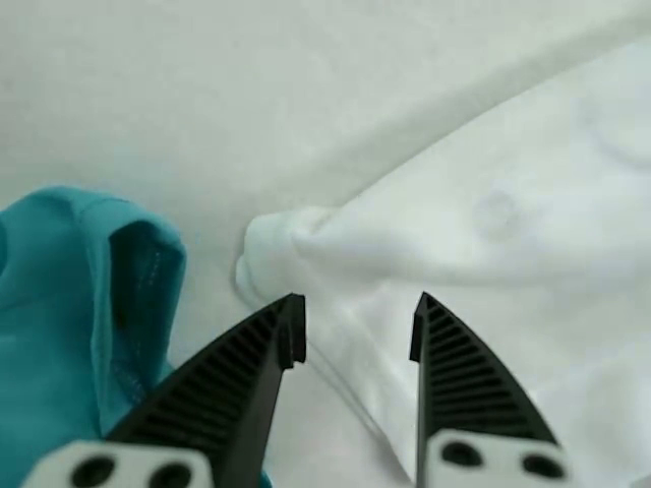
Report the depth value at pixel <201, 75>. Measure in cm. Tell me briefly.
That's 12.2 centimeters.

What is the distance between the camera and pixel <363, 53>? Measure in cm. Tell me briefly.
Estimated at 12.0 centimeters.

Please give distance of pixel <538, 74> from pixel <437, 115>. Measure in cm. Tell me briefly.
roughly 2.8 centimeters

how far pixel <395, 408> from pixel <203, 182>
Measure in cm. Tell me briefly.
They're about 11.0 centimeters apart.

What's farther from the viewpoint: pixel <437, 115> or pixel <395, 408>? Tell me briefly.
That's pixel <395, 408>.

